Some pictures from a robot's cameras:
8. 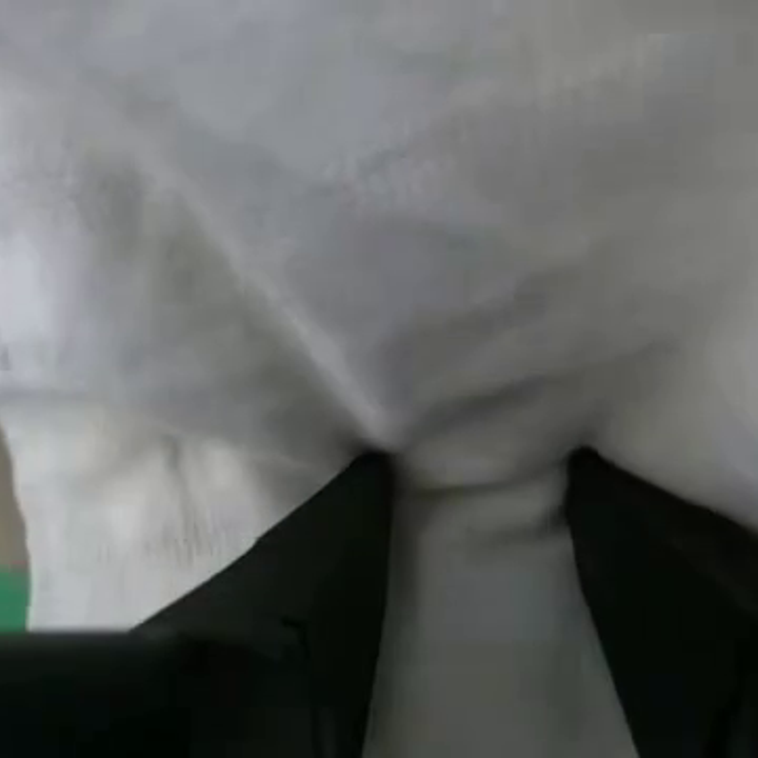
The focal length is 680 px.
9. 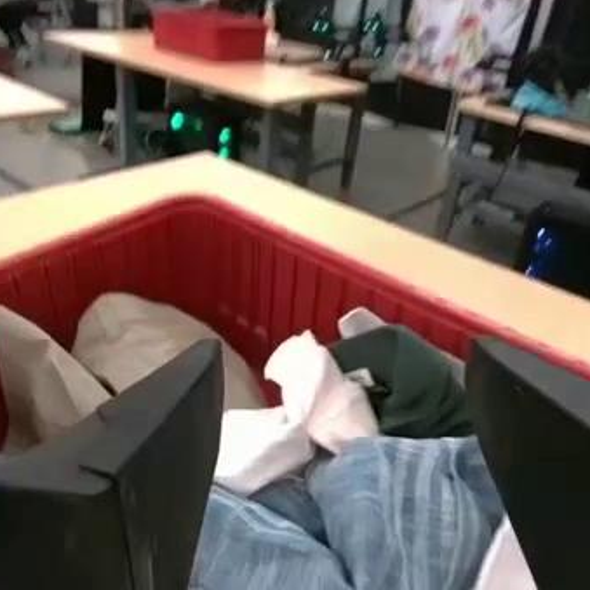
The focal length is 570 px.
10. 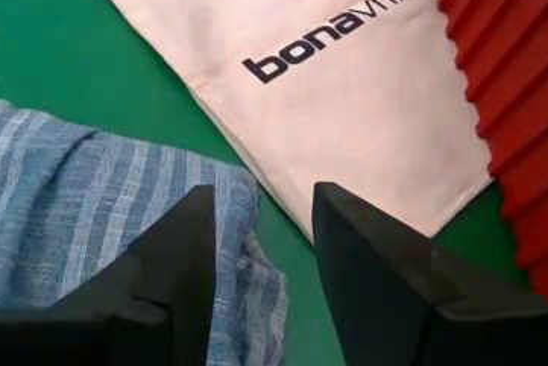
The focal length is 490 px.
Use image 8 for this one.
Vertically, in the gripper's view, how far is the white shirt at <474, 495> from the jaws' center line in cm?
up: 0.1
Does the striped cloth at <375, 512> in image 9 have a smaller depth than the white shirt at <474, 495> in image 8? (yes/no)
no
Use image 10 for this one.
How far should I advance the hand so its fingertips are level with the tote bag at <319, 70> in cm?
27.5
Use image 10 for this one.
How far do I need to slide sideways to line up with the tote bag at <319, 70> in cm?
right: 7.1
